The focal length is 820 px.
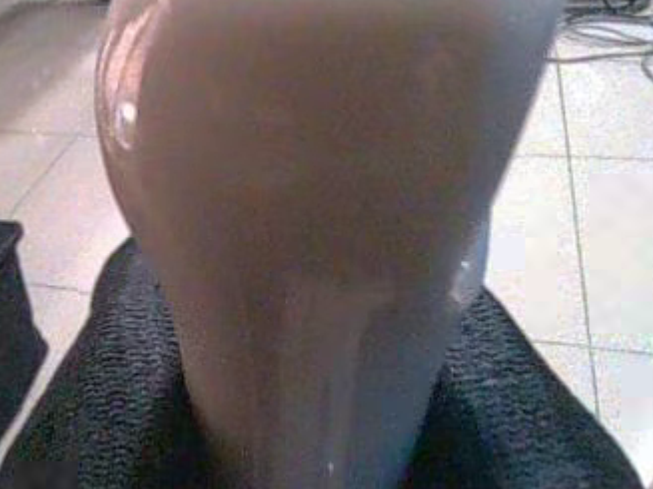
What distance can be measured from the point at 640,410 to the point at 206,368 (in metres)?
1.090

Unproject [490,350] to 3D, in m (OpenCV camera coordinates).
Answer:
(0.014, 0.009, 0.072)

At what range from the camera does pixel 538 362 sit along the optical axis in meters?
0.079

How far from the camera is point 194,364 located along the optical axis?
0.062m

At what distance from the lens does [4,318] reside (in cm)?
101.9

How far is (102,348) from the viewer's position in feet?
0.222

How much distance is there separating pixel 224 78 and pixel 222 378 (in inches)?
0.88

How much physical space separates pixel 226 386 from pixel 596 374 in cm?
111.3

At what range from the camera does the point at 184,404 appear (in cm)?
6.7

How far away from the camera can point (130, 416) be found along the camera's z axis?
2.54 inches

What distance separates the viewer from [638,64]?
1.781 metres

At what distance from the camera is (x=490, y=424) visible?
6.7 cm

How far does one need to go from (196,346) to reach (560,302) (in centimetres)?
120.4

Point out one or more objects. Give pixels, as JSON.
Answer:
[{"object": "broom handle", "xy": [328, 188]}]

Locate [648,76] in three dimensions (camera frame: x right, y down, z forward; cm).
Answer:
(64.3, -34.1, 173.9)
